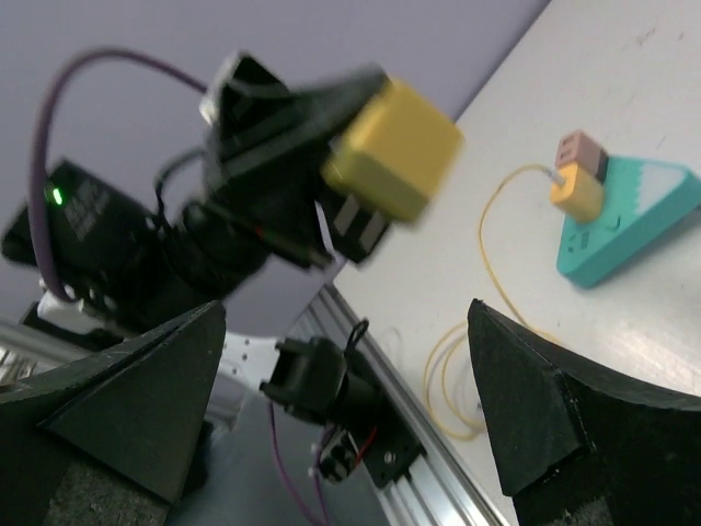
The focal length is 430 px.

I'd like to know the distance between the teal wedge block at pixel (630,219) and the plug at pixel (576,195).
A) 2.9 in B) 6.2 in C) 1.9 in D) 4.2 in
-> C
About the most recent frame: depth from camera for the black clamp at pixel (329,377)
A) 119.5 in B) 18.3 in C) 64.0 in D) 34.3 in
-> B
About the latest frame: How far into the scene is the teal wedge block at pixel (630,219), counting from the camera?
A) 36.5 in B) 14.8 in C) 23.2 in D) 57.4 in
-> B
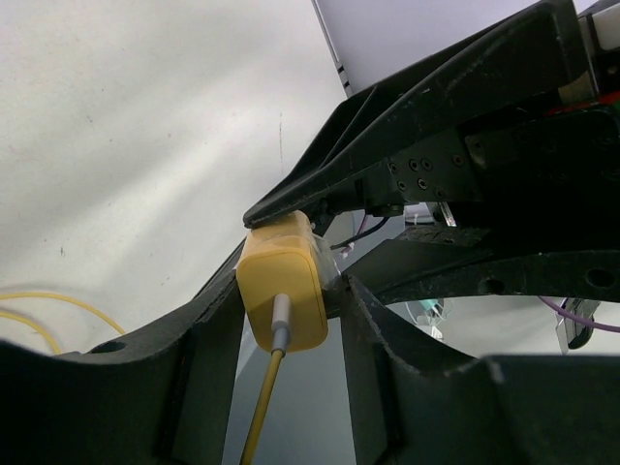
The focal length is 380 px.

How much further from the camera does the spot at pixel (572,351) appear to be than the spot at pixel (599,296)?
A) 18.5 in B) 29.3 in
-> B
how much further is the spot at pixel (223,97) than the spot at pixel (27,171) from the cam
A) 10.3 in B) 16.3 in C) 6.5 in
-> C
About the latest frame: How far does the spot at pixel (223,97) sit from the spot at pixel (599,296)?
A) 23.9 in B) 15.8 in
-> B
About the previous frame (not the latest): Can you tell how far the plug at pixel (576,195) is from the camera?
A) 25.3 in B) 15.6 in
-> B
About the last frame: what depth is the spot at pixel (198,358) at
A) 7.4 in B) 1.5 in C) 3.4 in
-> C
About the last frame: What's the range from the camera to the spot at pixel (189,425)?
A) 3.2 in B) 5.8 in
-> A
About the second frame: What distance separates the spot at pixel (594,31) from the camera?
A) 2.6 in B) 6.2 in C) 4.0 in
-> C
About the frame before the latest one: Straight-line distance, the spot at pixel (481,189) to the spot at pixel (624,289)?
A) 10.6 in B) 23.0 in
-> A
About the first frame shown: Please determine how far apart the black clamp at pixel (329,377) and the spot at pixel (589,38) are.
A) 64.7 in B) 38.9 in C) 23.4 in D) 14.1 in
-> C
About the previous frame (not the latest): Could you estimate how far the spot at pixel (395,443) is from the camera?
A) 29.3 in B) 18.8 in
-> B
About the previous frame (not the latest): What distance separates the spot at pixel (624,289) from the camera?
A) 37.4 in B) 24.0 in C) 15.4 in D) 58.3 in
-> C
